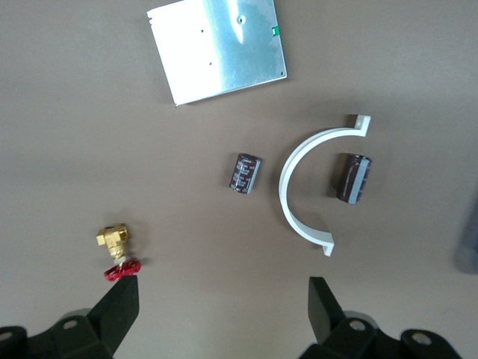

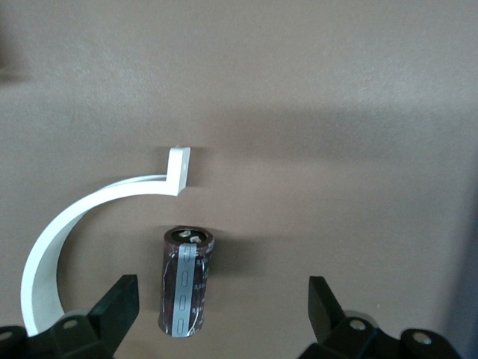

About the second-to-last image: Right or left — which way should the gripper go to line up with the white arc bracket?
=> right
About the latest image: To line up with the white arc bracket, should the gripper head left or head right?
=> left
